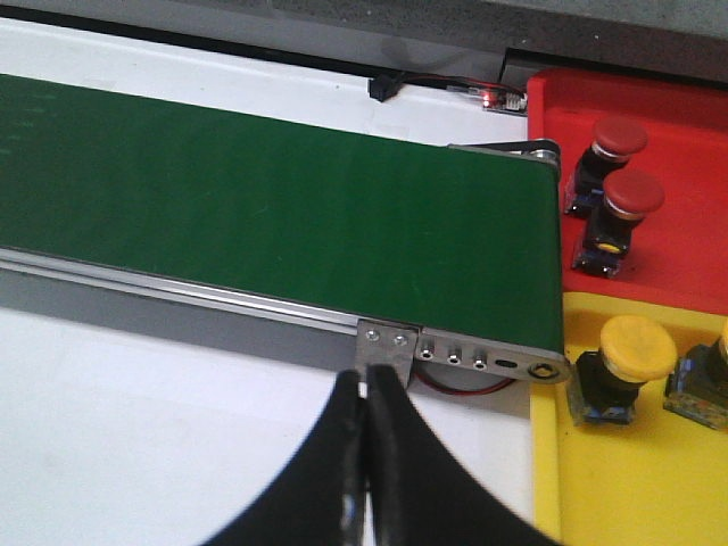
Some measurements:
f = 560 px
Please report the distance between the lens and point (585, 80). Use inches. Approx. 20.2 inches
Give the depth of point (133, 250) relative to the camera. Use inches. Approx. 12.7 inches
Point (495, 110) — depth? Use inches. Approx. 21.1 inches
Calculate the distance from point (287, 371) to point (246, 307). Use inches. Approx. 2.5 inches
